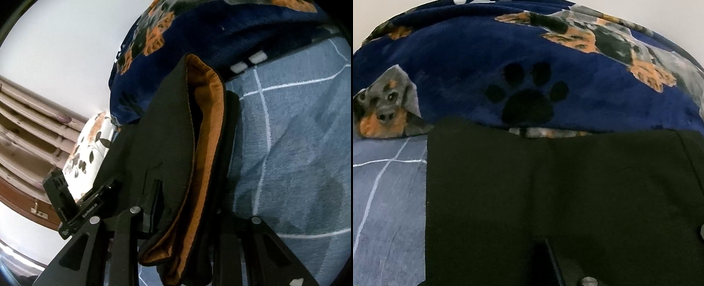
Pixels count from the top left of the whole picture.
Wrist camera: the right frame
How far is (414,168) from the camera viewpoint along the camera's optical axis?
0.180 meters

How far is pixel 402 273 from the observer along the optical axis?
0.339 ft

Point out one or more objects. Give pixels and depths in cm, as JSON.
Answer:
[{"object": "navy dog-print blanket", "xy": [473, 53], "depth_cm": 20.2}]

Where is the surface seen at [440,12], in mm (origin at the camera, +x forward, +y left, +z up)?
(253, 119, 197)

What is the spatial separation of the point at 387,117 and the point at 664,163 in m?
0.299

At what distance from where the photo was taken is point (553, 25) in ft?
0.771

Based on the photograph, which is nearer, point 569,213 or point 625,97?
point 569,213

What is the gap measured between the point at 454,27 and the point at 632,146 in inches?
9.34

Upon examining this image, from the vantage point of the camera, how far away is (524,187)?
0.148 meters

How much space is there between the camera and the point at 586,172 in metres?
0.175

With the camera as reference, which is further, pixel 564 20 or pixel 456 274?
pixel 564 20

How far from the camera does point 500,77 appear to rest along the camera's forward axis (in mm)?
205

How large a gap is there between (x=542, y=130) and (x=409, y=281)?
0.613 ft

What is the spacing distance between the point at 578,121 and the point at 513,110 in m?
0.070

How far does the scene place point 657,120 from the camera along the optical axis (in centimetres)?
23.6

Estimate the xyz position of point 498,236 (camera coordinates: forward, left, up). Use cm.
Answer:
(11.0, 1.6, -5.1)

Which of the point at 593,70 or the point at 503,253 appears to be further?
the point at 593,70

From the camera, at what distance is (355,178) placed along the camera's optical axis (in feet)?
0.515
